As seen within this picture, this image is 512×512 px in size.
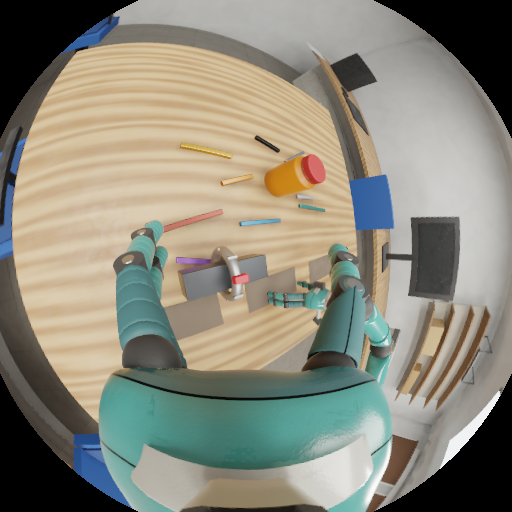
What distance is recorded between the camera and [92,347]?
0.694ft

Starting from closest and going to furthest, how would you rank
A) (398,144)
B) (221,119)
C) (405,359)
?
(221,119) → (398,144) → (405,359)

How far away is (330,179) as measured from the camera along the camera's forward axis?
70.8cm

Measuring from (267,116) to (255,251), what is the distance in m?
0.498

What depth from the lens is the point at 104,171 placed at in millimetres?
225

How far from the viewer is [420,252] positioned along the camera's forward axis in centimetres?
113.2

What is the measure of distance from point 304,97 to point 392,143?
2145 millimetres

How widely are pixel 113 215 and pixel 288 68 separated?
3.768 m

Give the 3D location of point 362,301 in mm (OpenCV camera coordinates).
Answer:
(53, 23, 71)

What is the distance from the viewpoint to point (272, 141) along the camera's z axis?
1.600ft

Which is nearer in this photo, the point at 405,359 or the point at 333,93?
the point at 333,93

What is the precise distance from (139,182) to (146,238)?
11.91 inches

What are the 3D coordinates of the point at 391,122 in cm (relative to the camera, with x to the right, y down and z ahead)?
(205.1, -202.1, 139.3)

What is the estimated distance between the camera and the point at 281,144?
1.681 feet

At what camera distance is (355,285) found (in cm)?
7.9

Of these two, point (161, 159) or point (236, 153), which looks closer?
point (161, 159)

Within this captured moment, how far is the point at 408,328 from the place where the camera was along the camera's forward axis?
180.8 centimetres

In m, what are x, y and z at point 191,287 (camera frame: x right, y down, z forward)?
(-0.110, 0.054, 0.272)

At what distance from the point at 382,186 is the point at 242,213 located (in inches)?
49.79

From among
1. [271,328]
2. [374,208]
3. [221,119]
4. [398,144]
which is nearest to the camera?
[221,119]

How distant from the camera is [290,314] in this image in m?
0.564

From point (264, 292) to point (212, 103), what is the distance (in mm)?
597

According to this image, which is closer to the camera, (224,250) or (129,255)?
(129,255)
